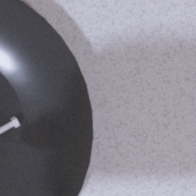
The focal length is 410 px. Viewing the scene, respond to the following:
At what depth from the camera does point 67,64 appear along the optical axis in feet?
0.668

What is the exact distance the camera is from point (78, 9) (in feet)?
0.725

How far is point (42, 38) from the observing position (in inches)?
7.95

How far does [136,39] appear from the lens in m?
0.228

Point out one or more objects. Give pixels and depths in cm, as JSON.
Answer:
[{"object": "bolt", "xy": [0, 130], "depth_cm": 20.0}]

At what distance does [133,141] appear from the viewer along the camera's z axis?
0.224m

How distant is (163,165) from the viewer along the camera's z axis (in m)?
0.228
